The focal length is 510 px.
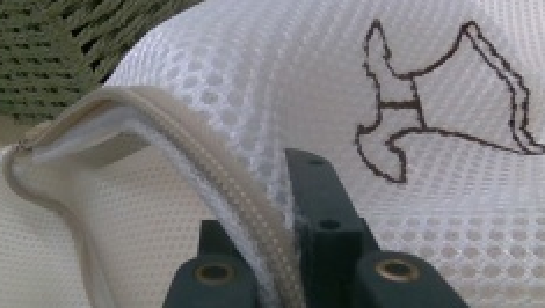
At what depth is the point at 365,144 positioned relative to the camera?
17.9cm

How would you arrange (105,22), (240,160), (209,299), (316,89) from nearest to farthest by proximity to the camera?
(209,299) < (240,160) < (316,89) < (105,22)

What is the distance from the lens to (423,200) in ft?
0.544

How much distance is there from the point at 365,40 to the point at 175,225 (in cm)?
9.4

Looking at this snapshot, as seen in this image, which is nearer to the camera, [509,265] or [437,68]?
[509,265]

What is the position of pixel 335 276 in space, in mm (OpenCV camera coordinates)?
(10, 19, 81)

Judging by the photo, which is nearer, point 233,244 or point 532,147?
point 233,244

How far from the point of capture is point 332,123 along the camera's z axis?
172mm

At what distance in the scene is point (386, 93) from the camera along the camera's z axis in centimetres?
18.8

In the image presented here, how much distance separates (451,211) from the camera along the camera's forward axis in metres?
0.147

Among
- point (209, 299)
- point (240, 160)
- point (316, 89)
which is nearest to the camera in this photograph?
point (209, 299)

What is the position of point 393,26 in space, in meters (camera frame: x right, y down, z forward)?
(0.045, -0.048, 0.193)

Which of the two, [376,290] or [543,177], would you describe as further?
[543,177]

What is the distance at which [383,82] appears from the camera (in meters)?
0.188

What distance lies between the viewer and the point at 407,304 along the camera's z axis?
0.215 ft

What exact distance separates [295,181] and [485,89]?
0.463ft

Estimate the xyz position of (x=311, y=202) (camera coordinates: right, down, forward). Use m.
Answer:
(0.007, 0.008, 0.089)

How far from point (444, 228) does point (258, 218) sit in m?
0.070

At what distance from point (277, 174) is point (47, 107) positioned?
25.1cm

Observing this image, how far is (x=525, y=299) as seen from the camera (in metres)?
0.107

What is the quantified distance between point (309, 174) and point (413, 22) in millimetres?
122

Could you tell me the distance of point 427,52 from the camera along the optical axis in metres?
0.200

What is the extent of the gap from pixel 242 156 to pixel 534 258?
71 mm
